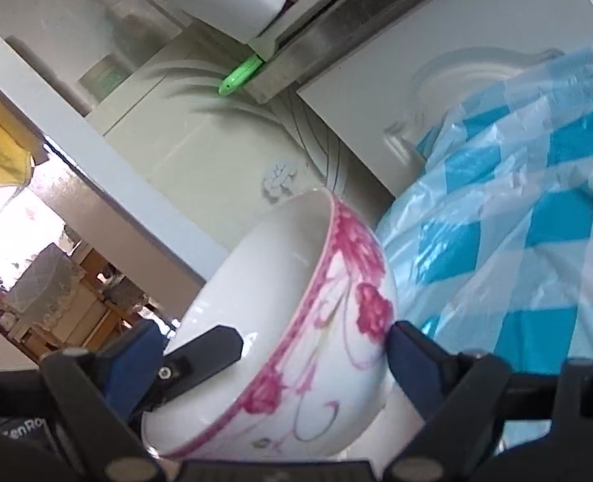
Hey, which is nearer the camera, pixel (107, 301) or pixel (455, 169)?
Pixel (455, 169).
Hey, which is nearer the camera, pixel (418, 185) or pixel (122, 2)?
Pixel (418, 185).
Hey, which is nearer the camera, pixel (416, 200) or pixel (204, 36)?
Pixel (416, 200).
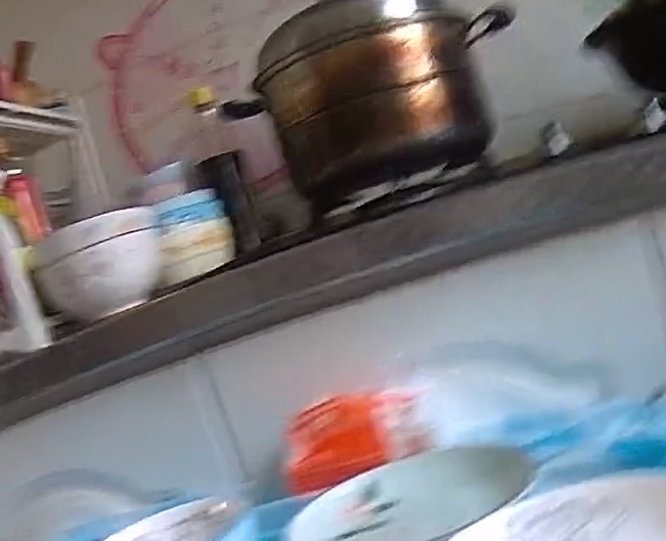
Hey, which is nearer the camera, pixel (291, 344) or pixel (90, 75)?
Pixel (291, 344).
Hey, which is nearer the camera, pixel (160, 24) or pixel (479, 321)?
Pixel (479, 321).
